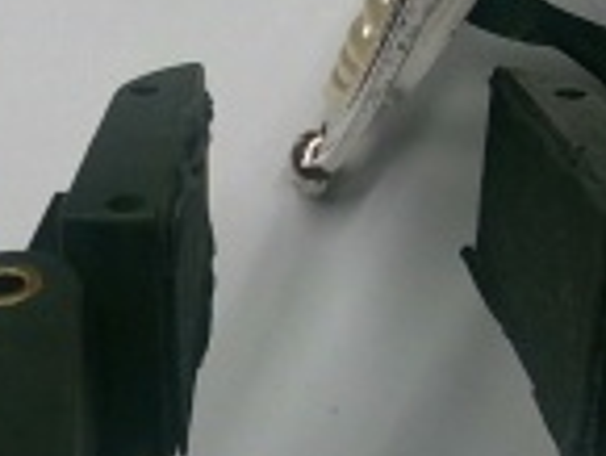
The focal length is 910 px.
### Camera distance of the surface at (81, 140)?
7.2 inches

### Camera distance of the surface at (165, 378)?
3.4 inches

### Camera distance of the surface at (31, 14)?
8.2 inches

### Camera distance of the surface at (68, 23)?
8.0 inches

